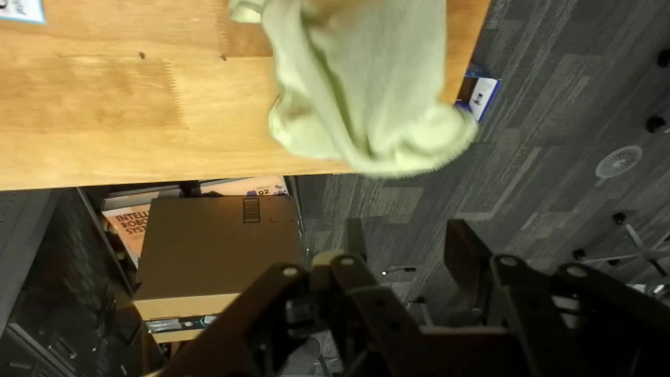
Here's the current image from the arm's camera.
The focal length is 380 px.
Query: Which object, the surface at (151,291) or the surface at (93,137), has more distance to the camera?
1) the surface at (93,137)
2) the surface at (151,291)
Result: 2
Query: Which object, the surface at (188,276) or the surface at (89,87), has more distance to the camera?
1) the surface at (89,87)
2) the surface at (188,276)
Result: 2
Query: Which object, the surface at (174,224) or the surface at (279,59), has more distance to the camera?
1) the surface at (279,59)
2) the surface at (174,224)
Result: 2
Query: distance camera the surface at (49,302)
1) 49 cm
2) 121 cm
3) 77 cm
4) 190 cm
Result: 2
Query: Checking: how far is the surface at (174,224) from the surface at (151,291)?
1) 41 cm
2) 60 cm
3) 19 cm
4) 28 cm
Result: 3
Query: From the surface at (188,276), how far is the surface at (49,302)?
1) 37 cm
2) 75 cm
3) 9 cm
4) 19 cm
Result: 2
